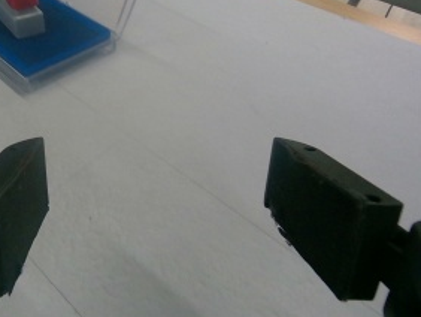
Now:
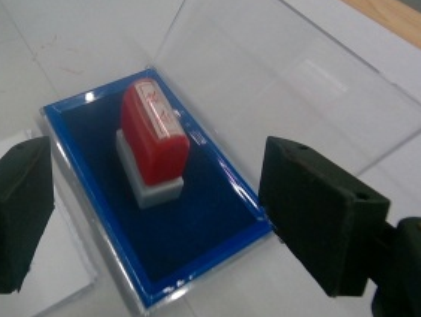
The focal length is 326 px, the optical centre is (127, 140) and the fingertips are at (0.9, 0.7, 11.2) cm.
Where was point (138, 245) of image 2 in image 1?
[16, 53]
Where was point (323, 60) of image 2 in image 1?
out of view
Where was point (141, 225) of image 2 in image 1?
[18, 45]
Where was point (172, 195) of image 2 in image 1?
[39, 27]
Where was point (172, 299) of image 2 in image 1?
[46, 72]
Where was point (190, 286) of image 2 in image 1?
[58, 64]
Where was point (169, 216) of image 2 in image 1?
[38, 39]
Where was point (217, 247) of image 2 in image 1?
[73, 47]
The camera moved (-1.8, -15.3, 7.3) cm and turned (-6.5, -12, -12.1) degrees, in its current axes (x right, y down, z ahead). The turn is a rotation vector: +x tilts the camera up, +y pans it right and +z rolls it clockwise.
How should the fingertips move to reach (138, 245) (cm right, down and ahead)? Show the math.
In image 1: (16, 53)
Lens distortion: small
Corrected for the turn = (16, 53) rotated by (6.5, 12, 12.1) degrees = (109, 2)
Parallax in y = 2 - 245 = -243 px
Pixels from centre = 2 - 140 = -138 px
Depth = (focal length × move down - pixels from centre × move ahead) / parallax = (326 × (-15.3) - (-138) × 7.3) / (-243) = (-4987.8 - (-1007.4)) / (-243) = -3980.4 / (-243) = 16.4 cm
Right of the camera = (x - centre x) × depth / focal length = (138 - 127) × 16.4 / 326 = 0.6 cm
Down from the camera = (y - centre y) × depth / focal length = (245 - 140) × 16.4 / 326 = 5.3 cm
Offset = (right, down, depth) - fingertips = (0.6, 5.3, 16.4) - (0.9, 0.7, 11.2) = (-0.3, 4.6, 5.2) cm
Between the fingers? no
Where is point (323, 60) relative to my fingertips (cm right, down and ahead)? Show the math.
In image 1: out of view, so can't triangulate
Estimated depth ≈ 15.8 cm
Right of the camera = (x - centre x) × depth / focal length = (323 - 127) × 15.8 / 326 = 9.5 cm
Down from the camera = (y - centre y) × depth / focal length = (60 - 140) × 15.8 / 326 = -3.9 cm
Offset = (right, down, depth) - fingertips = (9.5, -3.9, 15.8) - (0.9, 0.7, 11.2) = (8.6, -4.6, 4.6) cm
Between the fingers? no
